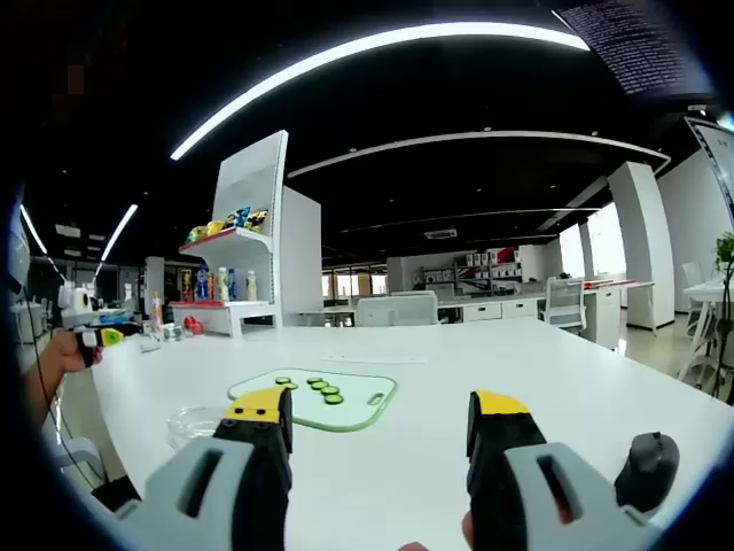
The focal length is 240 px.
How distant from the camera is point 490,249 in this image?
221.87 inches

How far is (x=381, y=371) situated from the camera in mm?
503

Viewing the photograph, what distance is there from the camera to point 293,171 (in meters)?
3.257

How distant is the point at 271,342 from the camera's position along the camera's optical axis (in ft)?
2.814

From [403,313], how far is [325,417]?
0.985m

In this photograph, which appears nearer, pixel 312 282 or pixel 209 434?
pixel 209 434

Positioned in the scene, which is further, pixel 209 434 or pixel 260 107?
pixel 260 107

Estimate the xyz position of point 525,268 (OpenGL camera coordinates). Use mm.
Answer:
(3702, 217, -5479)

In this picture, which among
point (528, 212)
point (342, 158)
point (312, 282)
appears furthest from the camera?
point (528, 212)

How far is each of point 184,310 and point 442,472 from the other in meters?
1.517

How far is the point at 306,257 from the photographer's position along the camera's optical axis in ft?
11.171

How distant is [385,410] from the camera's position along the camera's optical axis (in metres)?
0.317

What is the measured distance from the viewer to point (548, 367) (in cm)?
36.7

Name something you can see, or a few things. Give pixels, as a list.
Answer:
- clear petri dish (193, 426)
- black computer mouse (650, 466)

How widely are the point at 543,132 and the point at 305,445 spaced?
10.984ft

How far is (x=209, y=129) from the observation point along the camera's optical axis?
1.625 metres

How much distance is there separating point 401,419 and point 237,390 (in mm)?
301

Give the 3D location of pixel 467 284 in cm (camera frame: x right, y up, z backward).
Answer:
(206.9, -18.7, -566.0)
